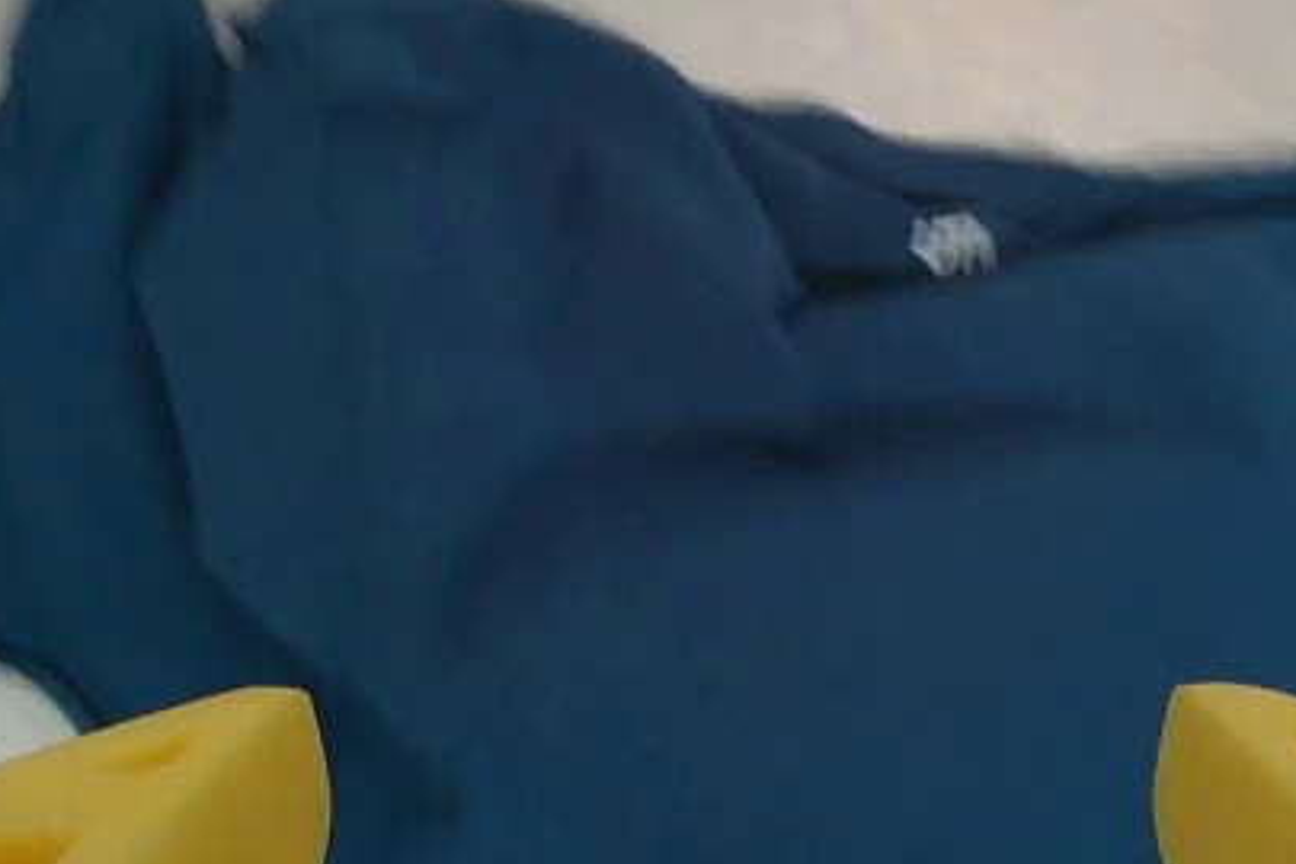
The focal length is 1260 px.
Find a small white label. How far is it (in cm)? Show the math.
Pixel: (952, 241)
Opposite edges: (914, 249), (993, 239)
Span in pixels = sqrt((993 - 914)^2 + (249 - 239)^2) = 80 px
True span ≈ 2.3 cm
Distance from the camera = focal length * true span / span in pixels = 1260 * 2.3 / 80 = 36.2 cm
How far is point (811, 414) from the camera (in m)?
0.31
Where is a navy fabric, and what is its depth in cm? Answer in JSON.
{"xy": [737, 577], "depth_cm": 28.7}
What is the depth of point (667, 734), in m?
0.26
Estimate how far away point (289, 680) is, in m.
0.26
